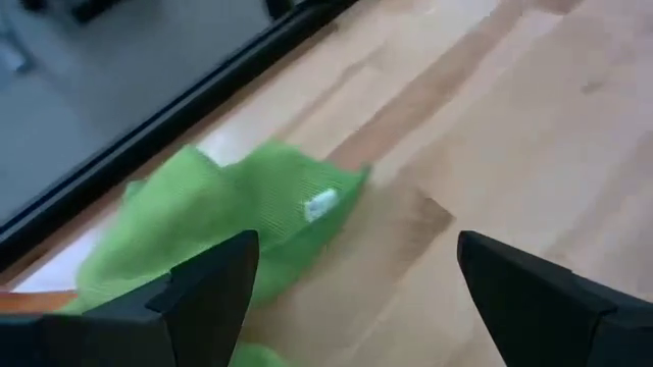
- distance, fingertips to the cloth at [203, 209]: 11.3 cm
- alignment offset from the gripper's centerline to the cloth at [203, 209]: left by 8.2 cm; down by 2.1 cm
